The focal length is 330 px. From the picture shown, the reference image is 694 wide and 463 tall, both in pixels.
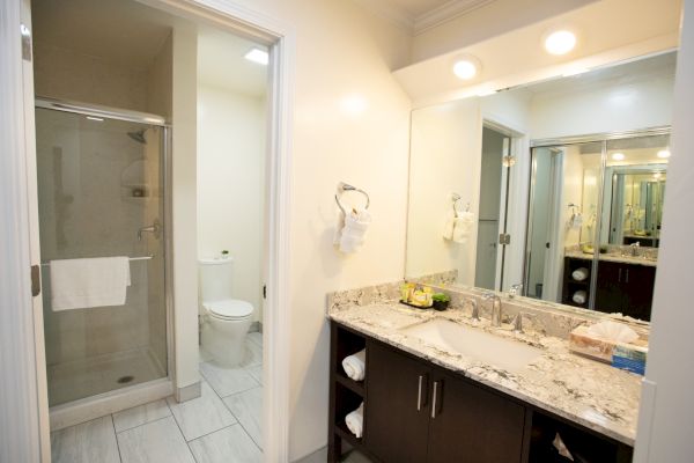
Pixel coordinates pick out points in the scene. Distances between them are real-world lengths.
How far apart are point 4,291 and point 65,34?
88.8 inches

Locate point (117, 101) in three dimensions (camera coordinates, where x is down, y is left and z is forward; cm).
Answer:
(-109, 193, 280)

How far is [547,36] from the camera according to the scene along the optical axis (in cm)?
141

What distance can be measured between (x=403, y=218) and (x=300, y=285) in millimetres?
794

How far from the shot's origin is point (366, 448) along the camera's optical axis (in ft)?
5.14

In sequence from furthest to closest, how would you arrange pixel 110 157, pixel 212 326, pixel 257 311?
pixel 257 311, pixel 212 326, pixel 110 157

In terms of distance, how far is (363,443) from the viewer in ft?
5.20

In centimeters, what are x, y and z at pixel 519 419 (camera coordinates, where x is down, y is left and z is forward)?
(58, -53, 103)

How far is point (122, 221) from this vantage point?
2496mm

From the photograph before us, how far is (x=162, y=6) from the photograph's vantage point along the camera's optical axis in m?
1.23

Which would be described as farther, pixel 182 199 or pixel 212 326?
pixel 212 326

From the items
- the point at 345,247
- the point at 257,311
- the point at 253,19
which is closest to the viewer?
the point at 253,19

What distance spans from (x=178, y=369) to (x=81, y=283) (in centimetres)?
82

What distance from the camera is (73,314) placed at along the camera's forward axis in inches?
95.7

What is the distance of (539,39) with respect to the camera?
1.44m

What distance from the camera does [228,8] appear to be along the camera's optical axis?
4.22 feet

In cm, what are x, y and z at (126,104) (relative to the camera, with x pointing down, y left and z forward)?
(-108, 187, 284)

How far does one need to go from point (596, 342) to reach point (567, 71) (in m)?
1.13

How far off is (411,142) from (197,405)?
2230 mm

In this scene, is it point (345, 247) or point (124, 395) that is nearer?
point (345, 247)

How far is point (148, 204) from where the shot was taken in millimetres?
2449

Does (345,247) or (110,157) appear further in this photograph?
(110,157)

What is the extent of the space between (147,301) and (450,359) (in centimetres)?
232
